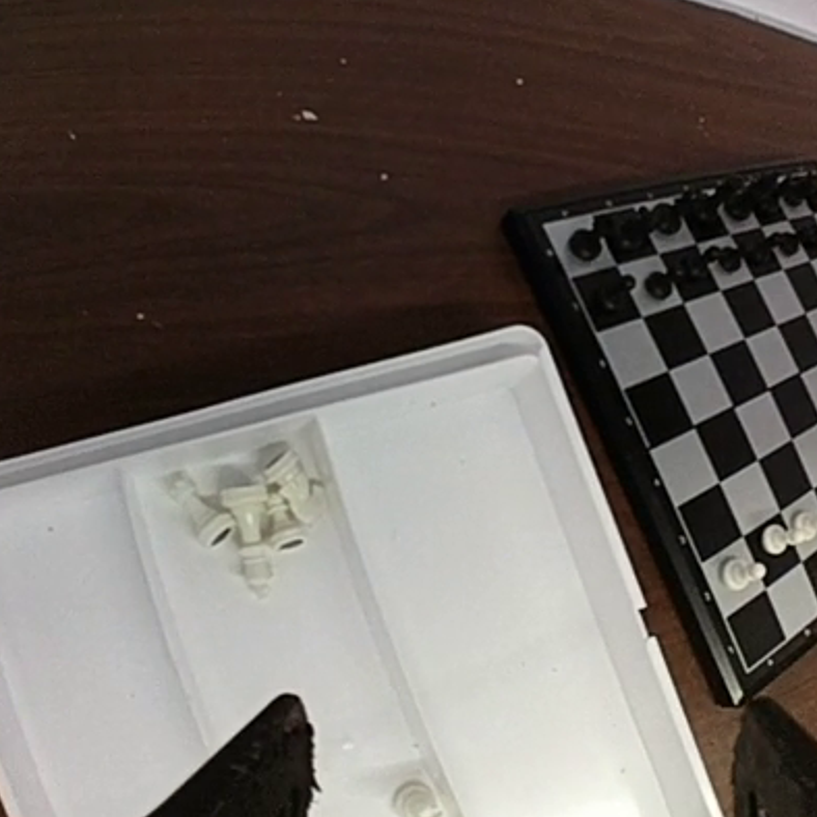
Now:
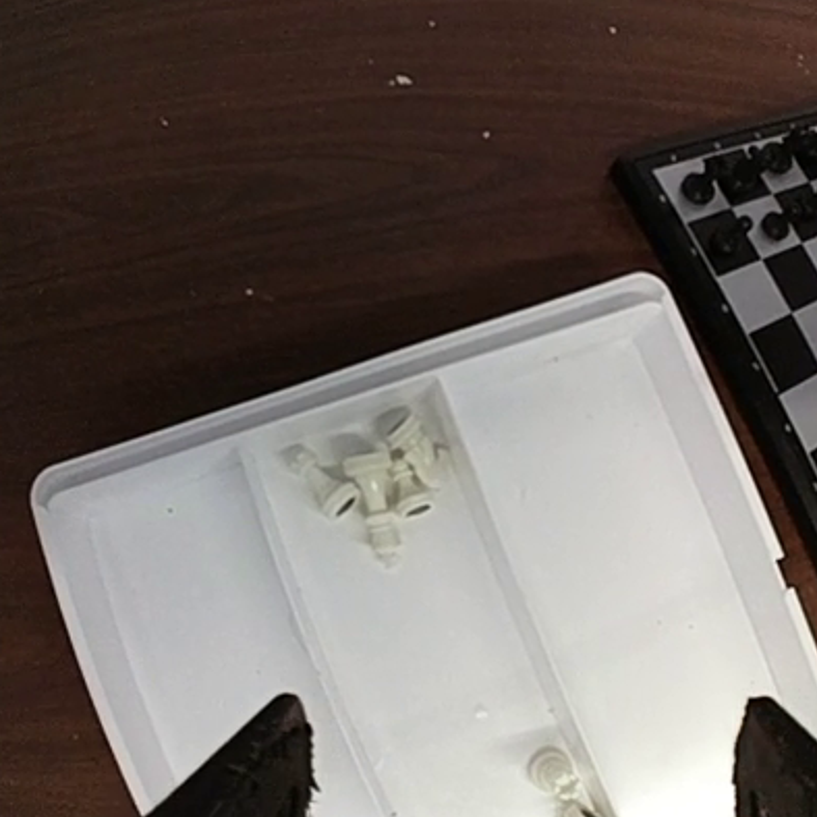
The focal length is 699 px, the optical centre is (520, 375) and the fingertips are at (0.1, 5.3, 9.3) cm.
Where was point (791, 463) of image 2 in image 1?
[658, 516]
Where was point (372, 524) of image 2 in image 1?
[246, 555]
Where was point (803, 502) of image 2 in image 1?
[669, 554]
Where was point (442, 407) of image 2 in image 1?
[319, 445]
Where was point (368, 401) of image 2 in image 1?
[249, 434]
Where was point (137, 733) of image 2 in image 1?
[12, 748]
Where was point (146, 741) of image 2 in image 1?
[20, 757]
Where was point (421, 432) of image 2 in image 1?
[298, 468]
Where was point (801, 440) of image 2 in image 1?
[669, 495]
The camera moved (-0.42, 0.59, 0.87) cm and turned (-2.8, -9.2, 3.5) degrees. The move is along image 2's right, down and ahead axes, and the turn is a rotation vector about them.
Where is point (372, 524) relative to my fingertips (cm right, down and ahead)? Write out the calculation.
Same point in image 1: (246, 555)
Lens distortion: too large to triangulate
Depth ~ 27.2 cm
Right of the camera ~ -5.9 cm
Down from the camera ~ 6.0 cm
From the fingertips = (right, down, depth) - fingertips = (-5.9, 6.0, 27.2) - (0.1, 5.3, 9.3) = (-6.0, 0.7, 17.9) cm
Between the fingers? no
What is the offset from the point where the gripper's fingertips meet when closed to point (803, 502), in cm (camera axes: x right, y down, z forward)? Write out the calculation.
Same point in image 1: (669, 554)
Lens distortion: too large to triangulate
Depth ~ 30.8 cm
Right of the camera ~ 13.4 cm
Down from the camera ~ 6.0 cm
From the fingertips = (right, down, depth) - fingertips = (13.4, 6.0, 30.8) - (0.1, 5.3, 9.3) = (13.3, 0.7, 21.5) cm
Between the fingers? no
